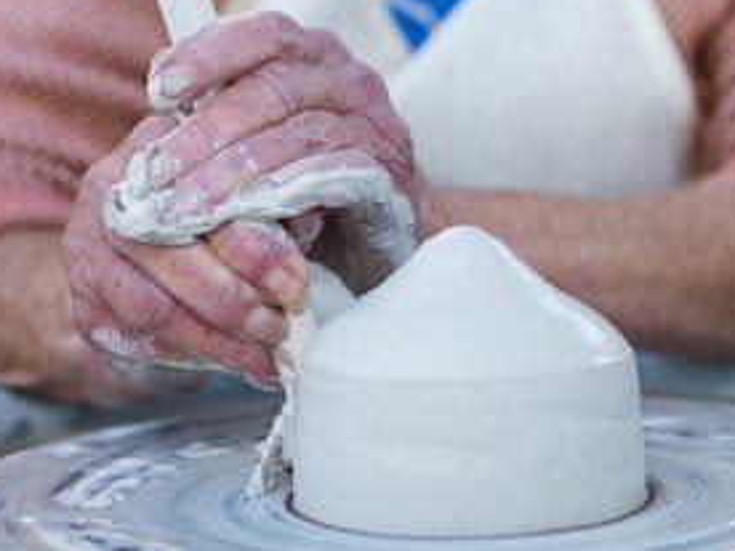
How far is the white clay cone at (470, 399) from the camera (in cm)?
87.8
